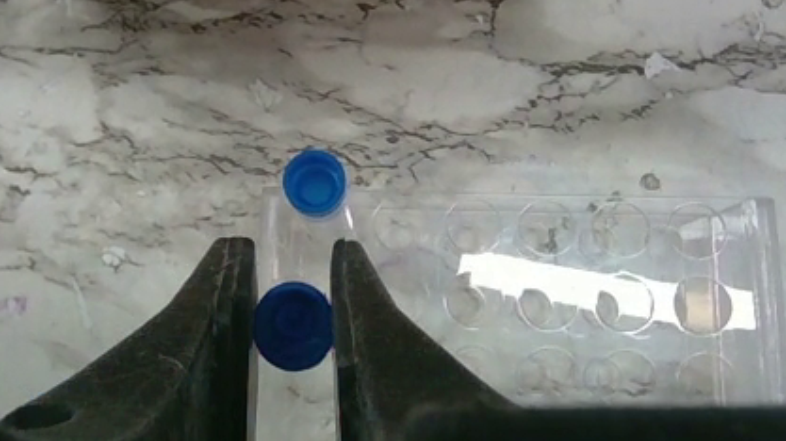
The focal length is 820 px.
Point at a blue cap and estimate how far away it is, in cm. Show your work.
Position in the image: (294, 310)
Edges: (293, 281), (293, 370)
Size in pixels = 370 - 281 = 89 px
True size ~ 1.5 cm
Distance from the camera = focal length * true size / size in pixels = 820 * 1.5 / 89 = 13.8 cm
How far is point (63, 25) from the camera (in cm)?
27.0
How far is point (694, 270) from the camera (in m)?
0.24
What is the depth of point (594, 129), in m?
0.25
